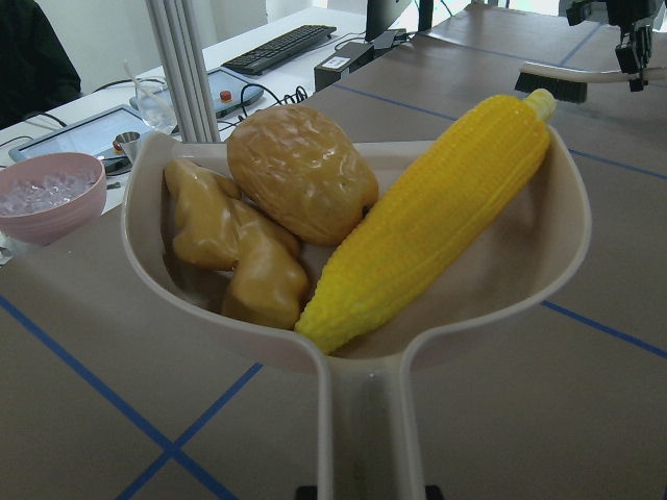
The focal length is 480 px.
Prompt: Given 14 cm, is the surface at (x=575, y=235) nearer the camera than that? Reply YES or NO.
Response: NO

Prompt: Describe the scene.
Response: A pale scoop-shaped holder in the foreground carries imitation-looking foods, including a bright yellow one and two brownish ones. Behind it is a work surface marked with tape-like lines, with a pink bowl of clear pieces at the left and a brush at the upper right. Computer equipment sits on a white desk at the back.

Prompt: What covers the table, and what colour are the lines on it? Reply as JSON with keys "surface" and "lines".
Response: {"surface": "brown covering", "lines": "blue"}

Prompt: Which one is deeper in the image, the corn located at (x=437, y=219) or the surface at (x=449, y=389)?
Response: The surface at (x=449, y=389), it's more distant.

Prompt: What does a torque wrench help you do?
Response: It lets you tighten a bolt or nut to a chosen torque.

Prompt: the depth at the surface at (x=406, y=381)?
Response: Close to 14.8 cm.

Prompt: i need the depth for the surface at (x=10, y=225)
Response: 74.4 cm from the camera.

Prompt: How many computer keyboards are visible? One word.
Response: One

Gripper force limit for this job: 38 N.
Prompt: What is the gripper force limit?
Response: The gripper force limit is 38 N.

